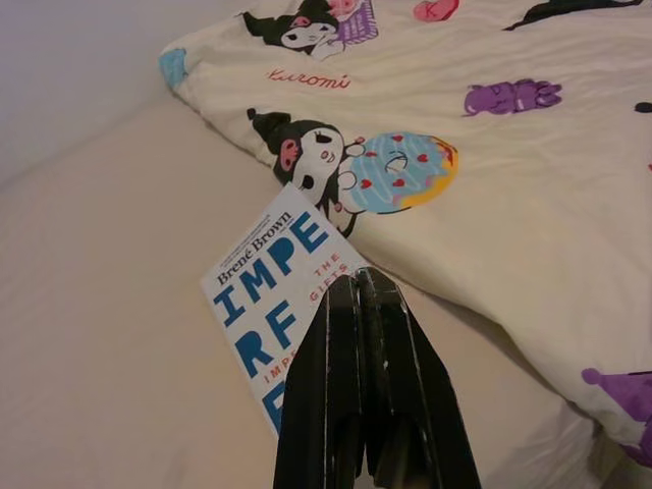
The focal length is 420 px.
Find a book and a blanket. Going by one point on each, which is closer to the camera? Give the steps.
Book: at (263, 290), depth ≈ 38.2 cm
Blanket: at (470, 137), depth ≈ 46.3 cm
Comparison: 38.2 < 46.3
Answer: book
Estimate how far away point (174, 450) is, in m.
0.331
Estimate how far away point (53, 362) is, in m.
0.424
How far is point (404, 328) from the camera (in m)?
0.078
